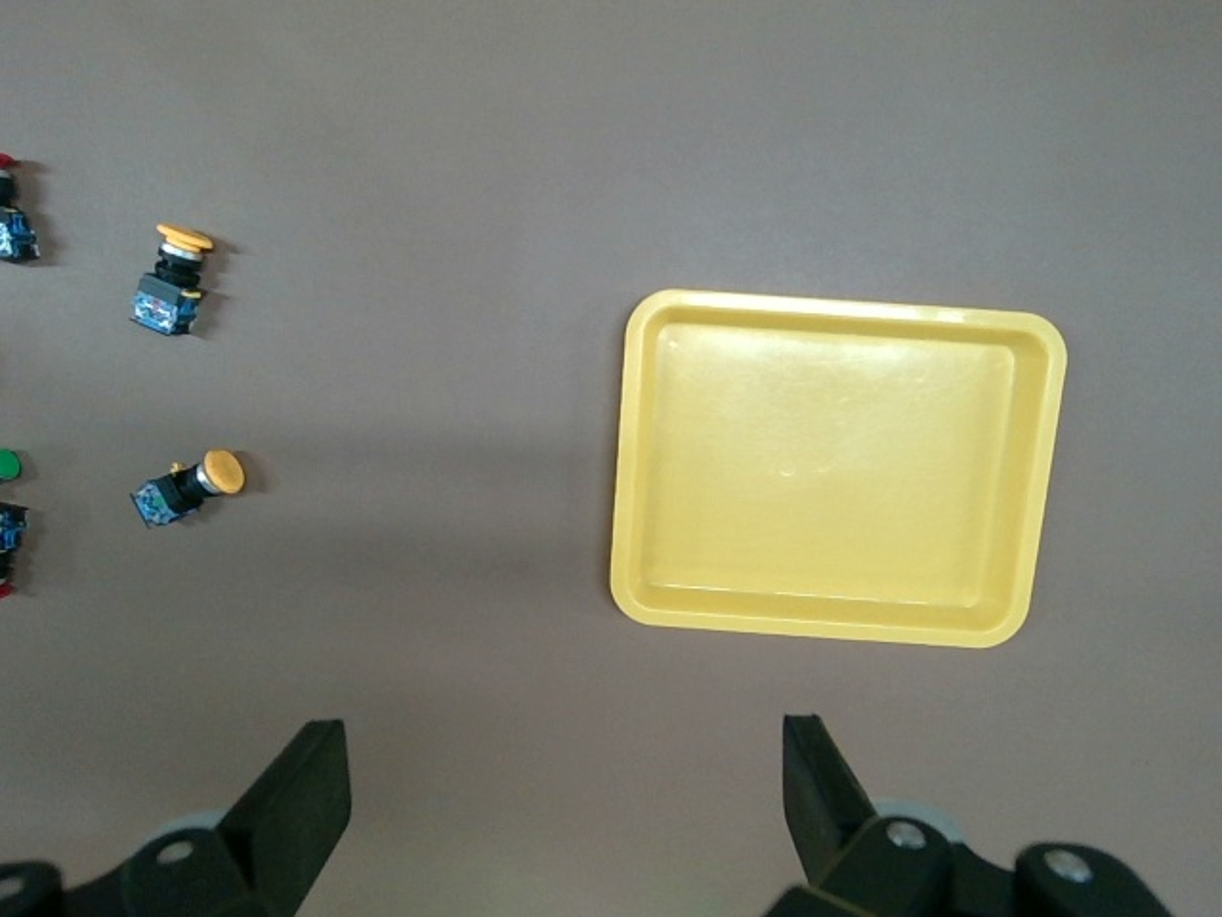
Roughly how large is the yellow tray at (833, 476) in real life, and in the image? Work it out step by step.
Physical span ~ 33.6 cm
Opposite edges: (620, 454), (1047, 482)
Span in the image = sqrt((1047 - 620)**2 + (482 - 454)**2) = 428 px
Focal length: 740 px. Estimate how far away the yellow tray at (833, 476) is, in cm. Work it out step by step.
Distance = focal length * physical span / span in the image = 740 * 33.6 / 428 = 58.1 cm
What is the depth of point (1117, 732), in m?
0.621
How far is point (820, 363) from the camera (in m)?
0.585
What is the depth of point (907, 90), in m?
0.552
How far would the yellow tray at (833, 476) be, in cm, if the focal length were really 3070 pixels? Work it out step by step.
Distance = focal length * physical span / span in the image = 3070 * 33.6 / 428 = 241.0 cm
